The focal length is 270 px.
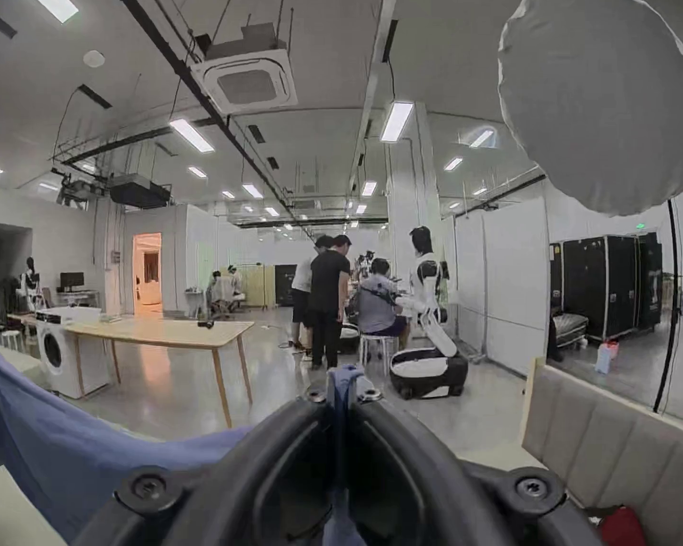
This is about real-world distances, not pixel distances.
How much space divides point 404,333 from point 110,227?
307.32 inches

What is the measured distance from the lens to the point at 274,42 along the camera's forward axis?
78.46 inches

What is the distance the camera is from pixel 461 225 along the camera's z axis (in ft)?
11.42

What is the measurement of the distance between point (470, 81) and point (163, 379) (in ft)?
24.17

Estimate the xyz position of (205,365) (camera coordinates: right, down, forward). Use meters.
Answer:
(-1.825, 1.264, 3.226)

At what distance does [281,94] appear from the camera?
2668 mm

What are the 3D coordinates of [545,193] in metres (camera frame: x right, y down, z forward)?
(6.166, -2.352, 6.404)

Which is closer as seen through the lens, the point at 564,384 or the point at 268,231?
the point at 564,384

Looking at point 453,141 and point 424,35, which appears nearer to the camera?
point 424,35

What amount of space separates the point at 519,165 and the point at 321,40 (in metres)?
7.38

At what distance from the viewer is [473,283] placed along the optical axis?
3221 millimetres

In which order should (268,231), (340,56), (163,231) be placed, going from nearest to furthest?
(340,56) → (163,231) → (268,231)

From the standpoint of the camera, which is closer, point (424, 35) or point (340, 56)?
point (424, 35)

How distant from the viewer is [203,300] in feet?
21.40

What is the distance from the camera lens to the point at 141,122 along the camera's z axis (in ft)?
15.37

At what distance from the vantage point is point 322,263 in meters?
2.84

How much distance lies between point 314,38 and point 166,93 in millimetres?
3278

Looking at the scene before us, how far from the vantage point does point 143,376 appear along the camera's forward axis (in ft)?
8.33

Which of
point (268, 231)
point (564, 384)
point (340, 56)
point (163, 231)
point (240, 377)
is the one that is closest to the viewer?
point (564, 384)

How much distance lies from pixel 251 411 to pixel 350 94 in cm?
595.7

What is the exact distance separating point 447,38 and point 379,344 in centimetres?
509.2

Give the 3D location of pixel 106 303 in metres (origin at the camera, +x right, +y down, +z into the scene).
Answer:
(-6.326, 0.875, 5.447)

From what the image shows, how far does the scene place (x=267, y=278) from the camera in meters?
7.69
